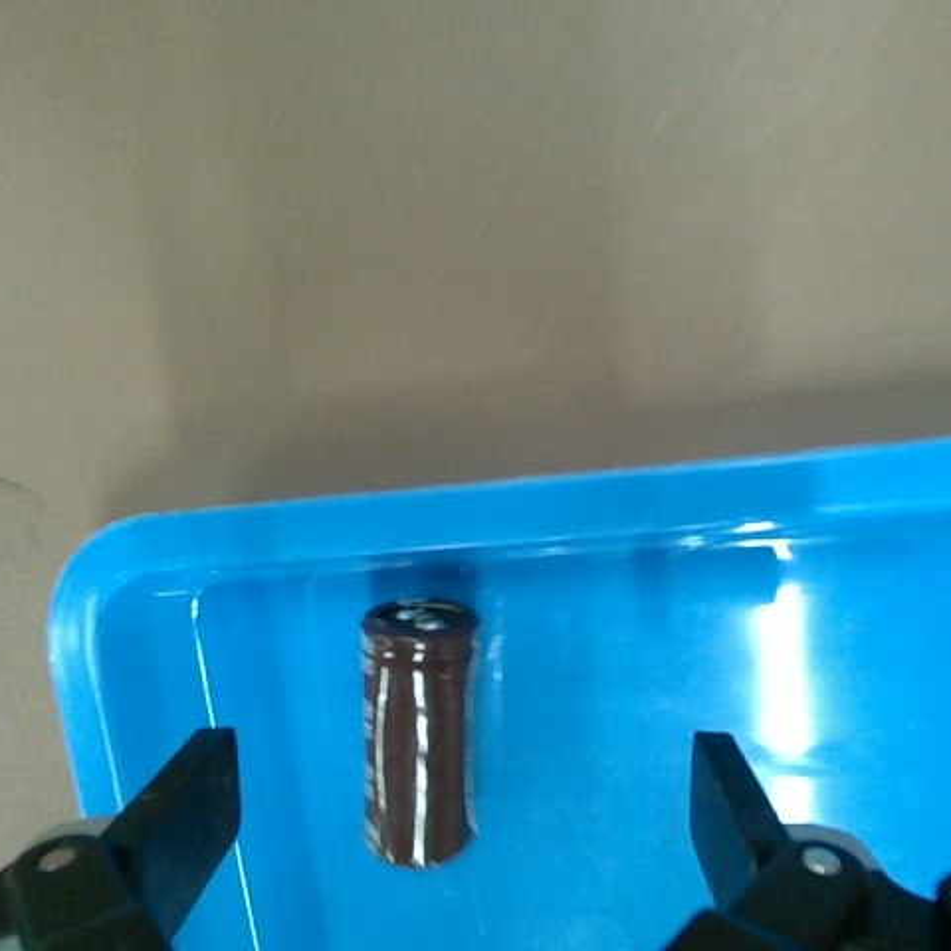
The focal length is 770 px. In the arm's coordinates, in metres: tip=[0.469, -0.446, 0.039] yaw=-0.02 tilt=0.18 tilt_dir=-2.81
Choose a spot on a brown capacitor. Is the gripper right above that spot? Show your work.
Brown capacitor: pixel (419, 736)
Where the gripper would land: (502, 689)
Offset right in the image ≈ -0.017 m
Offset up in the image ≈ -0.002 m
Image right, in the arm's axes = (cos(yaw), sin(yaw)) = (cos(-0.02), sin(-0.02)) = (1.000, -0.020)
Image up, in the arm's axes = (-sin(yaw), cos(yaw)) = (0.020, 1.000)
Move = offset right * image right + offset up * image up = -0.017 * (1.000, -0.020) + (-0.002) * (0.020, 1.000) = (-0.017, -0.002) m
New position = tip + move = (0.469, -0.446) + (-0.017, -0.002) = (0.452, -0.448) m
Distance to move = sqrt((-0.017)^2 + (-0.002)^2) = 0.017 m
Lined up (within 0.02 m)? 0.017 < 0.02, so yes
